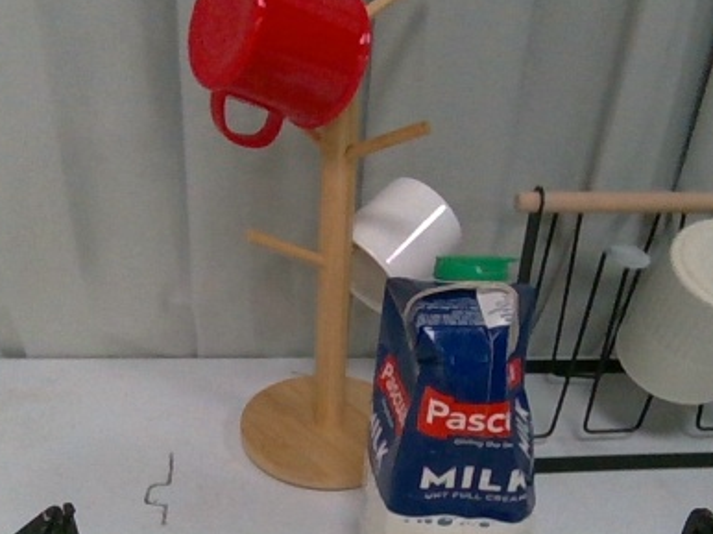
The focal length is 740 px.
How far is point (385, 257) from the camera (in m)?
0.46
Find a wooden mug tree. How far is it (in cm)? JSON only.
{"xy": [303, 429], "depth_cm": 52.0}
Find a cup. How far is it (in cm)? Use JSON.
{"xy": [279, 41], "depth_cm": 34.0}
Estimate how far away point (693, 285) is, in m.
0.41
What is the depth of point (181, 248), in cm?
54.9
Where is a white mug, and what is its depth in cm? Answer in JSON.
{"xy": [405, 226], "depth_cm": 46.4}
